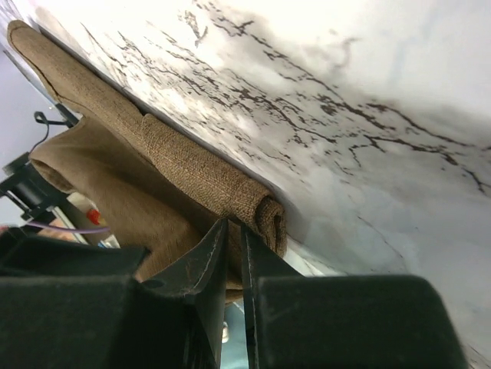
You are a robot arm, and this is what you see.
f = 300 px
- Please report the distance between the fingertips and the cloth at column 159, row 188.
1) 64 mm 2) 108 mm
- 1) 64 mm
